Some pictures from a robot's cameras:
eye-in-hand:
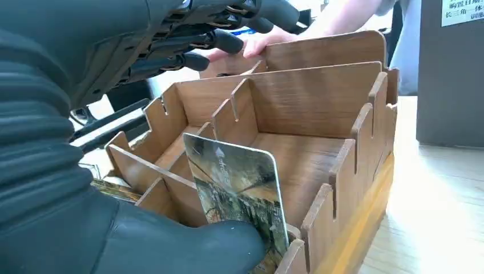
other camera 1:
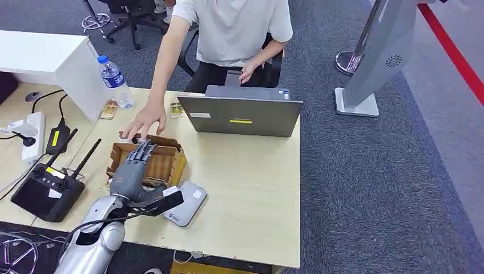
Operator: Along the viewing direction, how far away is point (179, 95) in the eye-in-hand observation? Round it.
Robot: 0.25 m
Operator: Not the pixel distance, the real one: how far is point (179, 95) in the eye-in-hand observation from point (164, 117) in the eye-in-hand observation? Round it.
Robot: 0.03 m
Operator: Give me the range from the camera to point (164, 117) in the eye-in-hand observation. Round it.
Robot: 0.24 m
